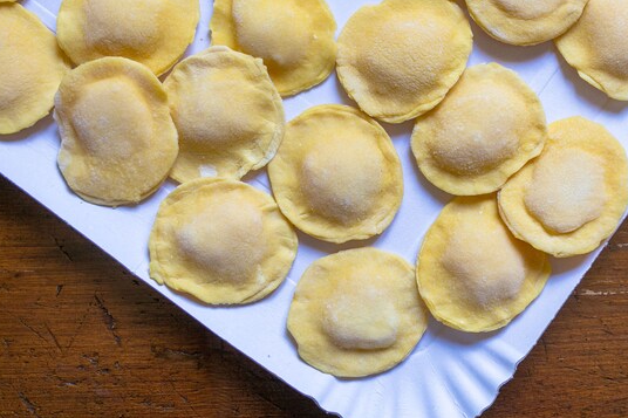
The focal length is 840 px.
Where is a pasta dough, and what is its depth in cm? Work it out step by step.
Pixel: (220, 242)
Endpoints: (151, 231), (294, 254)
Span in pixels = √((294 - 151)² + (254 - 231)²) = 145 px
Real span ≈ 6.1 cm
Distance from the camera = focal length · real span / span in pixels = 840 · 6.1 / 145 = 35.3 cm
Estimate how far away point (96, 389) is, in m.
0.369
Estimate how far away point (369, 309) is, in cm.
35.3
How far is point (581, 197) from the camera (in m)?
0.348
